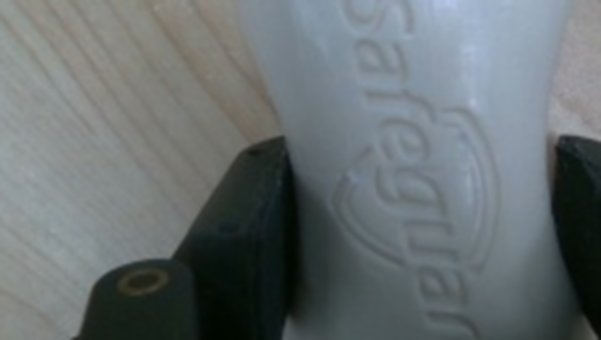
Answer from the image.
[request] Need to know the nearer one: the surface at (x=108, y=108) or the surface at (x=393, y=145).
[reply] The surface at (x=393, y=145).
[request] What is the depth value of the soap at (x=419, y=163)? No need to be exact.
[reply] Approximately 0.07 m.
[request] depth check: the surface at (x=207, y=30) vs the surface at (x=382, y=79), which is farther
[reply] The surface at (x=207, y=30).
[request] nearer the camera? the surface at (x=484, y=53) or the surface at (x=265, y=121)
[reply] The surface at (x=484, y=53).
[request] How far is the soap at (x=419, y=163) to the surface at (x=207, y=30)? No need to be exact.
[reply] Approximately 0.06 m.
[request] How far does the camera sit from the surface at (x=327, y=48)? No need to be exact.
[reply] Approximately 0.07 m.
